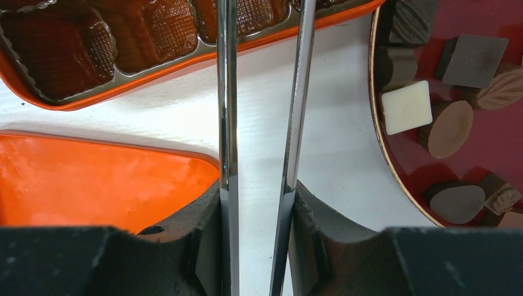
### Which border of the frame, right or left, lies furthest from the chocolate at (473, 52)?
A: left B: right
A

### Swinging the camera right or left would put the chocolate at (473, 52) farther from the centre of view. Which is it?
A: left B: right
A

